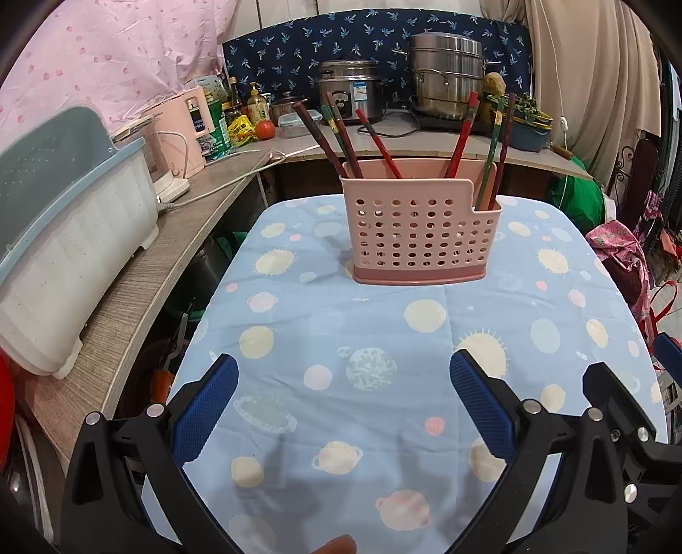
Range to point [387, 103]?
Around 1037 mm.
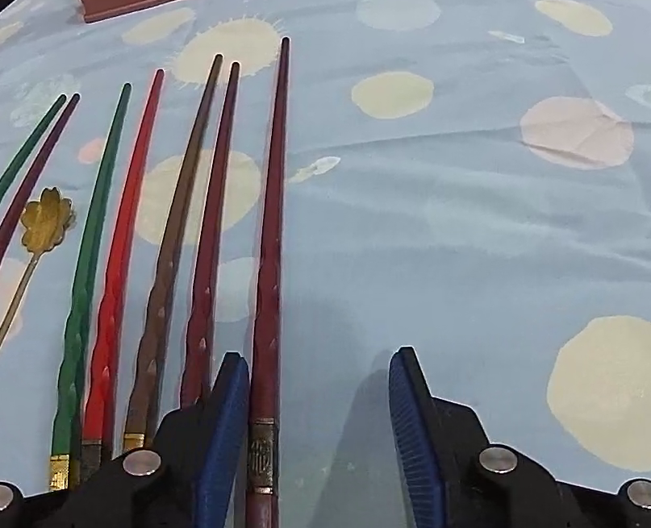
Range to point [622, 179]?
Around 158 mm.
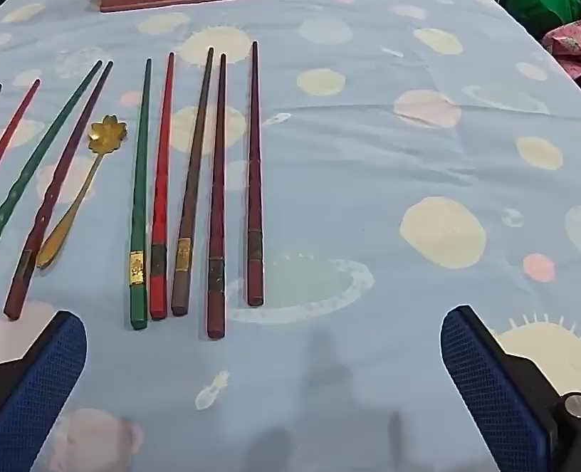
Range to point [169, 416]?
Around 164 mm.
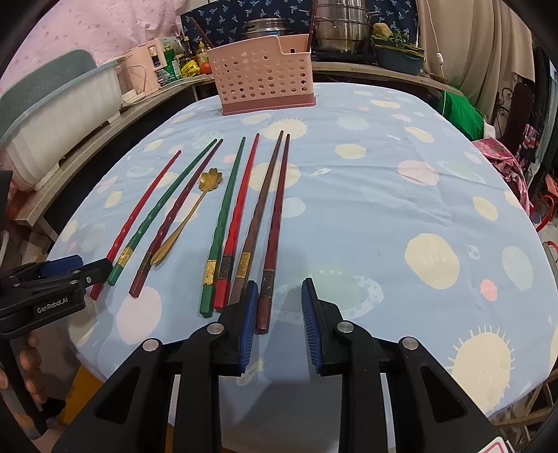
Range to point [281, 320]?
Around 118 mm.
